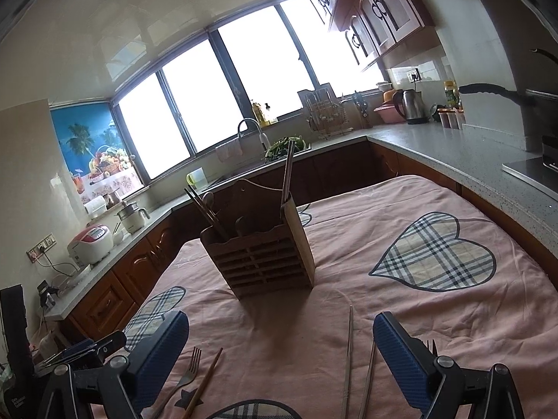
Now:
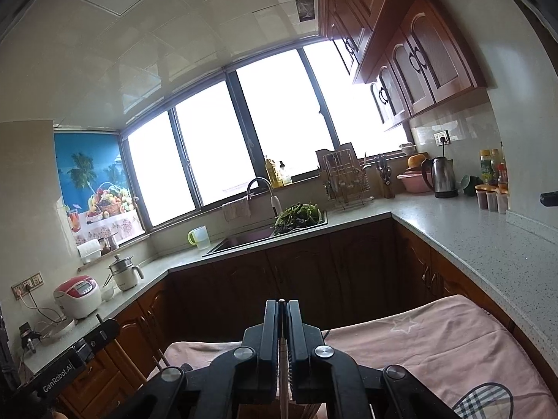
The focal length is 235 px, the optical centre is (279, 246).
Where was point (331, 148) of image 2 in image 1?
[312, 88]
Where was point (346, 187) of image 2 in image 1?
[327, 120]
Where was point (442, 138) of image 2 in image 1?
[413, 75]
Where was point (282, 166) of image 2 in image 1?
[267, 107]
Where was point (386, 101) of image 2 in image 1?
[359, 45]
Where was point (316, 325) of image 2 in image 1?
hidden
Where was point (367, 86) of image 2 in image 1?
[342, 33]
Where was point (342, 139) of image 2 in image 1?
[321, 81]
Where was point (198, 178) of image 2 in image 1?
[190, 128]
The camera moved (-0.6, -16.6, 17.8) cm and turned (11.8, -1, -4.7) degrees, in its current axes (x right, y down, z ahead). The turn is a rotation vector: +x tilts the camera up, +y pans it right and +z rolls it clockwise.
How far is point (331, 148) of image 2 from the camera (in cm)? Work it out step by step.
In image 1: (312, 88)
Lens distortion: too large to triangulate
Depth by eye ≈ 174.4 cm
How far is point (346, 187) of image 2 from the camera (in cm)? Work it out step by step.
In image 1: (327, 120)
Lens distortion: too large to triangulate
Depth by eye ≈ 145.8 cm
